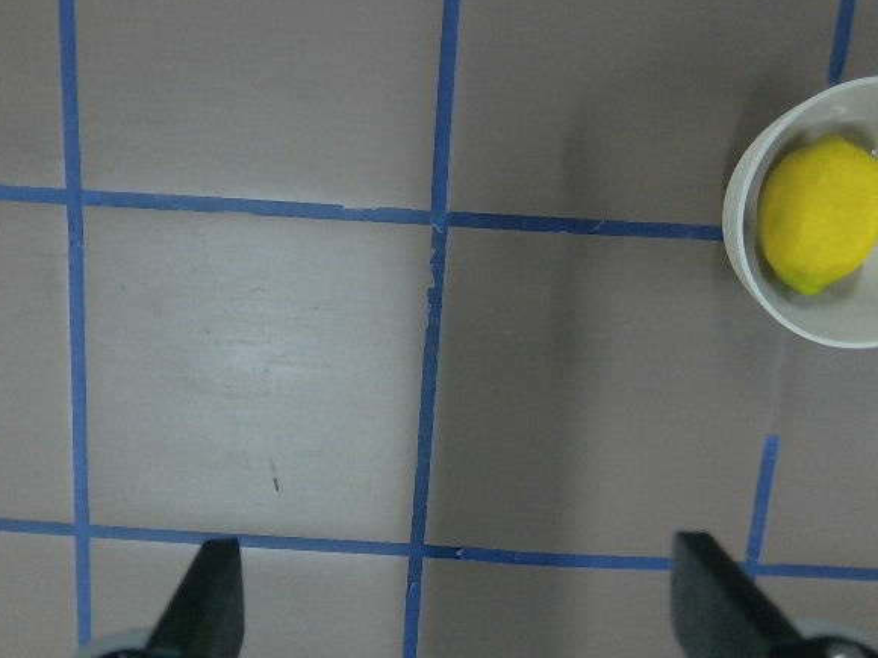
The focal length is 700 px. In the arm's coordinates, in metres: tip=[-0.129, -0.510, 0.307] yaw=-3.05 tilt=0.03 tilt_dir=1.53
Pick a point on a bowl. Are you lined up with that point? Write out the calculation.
Bowl: at (819, 321)
Going straight down, the gripper lands at: (421, 316)
Gap right in the image: about 0.241 m
Gap up in the image: about -0.001 m
Image right, in the arm's axes = (cos(yaw), sin(yaw)) = (cos(-3.05), sin(-3.05)) = (-0.996, -0.091)
Image up, in the arm's axes = (-sin(yaw), cos(yaw)) = (0.091, -0.996)
Move = gap right * image right + gap up * image up = 0.241 * (-0.996, -0.091) + (-0.001) * (0.091, -0.996) = (-0.240, -0.021) m
Goal = tip + move = (-0.129, -0.510) + (-0.240, -0.021) = (-0.369, -0.531) m
Length of the move = sqrt((-0.240)^2 + (-0.021)^2) = 0.241 m
Lined up (within 0.02 m)? 0.241 >= 0.02, so no
